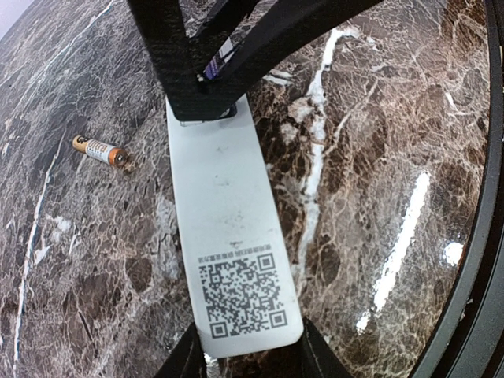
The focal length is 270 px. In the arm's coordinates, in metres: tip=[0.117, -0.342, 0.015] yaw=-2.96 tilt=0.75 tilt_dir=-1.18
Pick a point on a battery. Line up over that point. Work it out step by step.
Battery: at (113, 155)
Going straight down, the gripper lands at: (251, 333)
Gap right in the image ≈ -0.072 m
Gap up in the image ≈ 0.081 m
Image right, in the arm's axes = (cos(yaw), sin(yaw)) = (cos(-2.96), sin(-2.96)) = (-0.984, -0.181)
Image up, in the arm's axes = (-sin(yaw), cos(yaw)) = (0.181, -0.984)
Move = gap right * image right + gap up * image up = -0.072 * (-0.984, -0.181) + 0.081 * (0.181, -0.984) = (0.086, -0.067) m
New position = tip + move = (0.117, -0.342) + (0.086, -0.067) = (0.203, -0.409) m
Distance to move = sqrt(0.086^2 + (-0.067)^2) = 0.109 m
Lined up already (within 0.02 m)? 0.109 >= 0.02, so no
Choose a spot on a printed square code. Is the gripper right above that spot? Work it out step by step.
Printed square code: at (240, 287)
Going straight down, the gripper lands at: (251, 333)
Gap right in the image ≈ -0.001 m
Gap up in the image ≈ 0.019 m
Image right, in the arm's axes = (cos(yaw), sin(yaw)) = (cos(-2.96), sin(-2.96)) = (-0.984, -0.181)
Image up, in the arm's axes = (-sin(yaw), cos(yaw)) = (0.181, -0.984)
Move = gap right * image right + gap up * image up = -0.001 * (-0.984, -0.181) + 0.019 * (0.181, -0.984) = (0.004, -0.019) m
New position = tip + move = (0.117, -0.342) + (0.004, -0.019) = (0.121, -0.361) m
Distance to move = sqrt(0.004^2 + (-0.019)^2) = 0.019 m
Lined up (within 0.02 m)? 0.019 < 0.02, so yes
